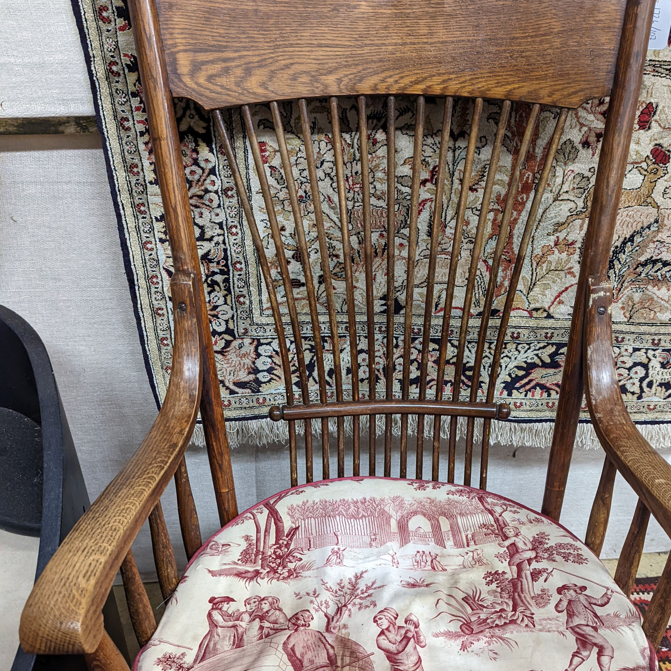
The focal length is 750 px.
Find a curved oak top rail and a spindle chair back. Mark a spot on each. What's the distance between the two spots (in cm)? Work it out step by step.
Curved oak top rail: pixel (391, 30), depth ≈ 77.5 cm
Spindle chair back: pixel (347, 260), depth ≈ 85.6 cm
Offset across the image ≈ 22.8 cm
Depth offset = 85.6 − 77.5 = 8.1 cm
Straight-line distance = √(offset across the image² + depth offset²) = √(22.8² + 8.1²) = 24.2 cm
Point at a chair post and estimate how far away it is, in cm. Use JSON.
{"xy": [172, 179], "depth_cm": 78.0}
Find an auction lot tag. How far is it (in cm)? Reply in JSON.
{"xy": [661, 23], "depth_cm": 83.2}
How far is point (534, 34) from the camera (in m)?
0.773
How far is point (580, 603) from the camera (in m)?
0.726
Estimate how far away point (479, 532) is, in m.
0.822
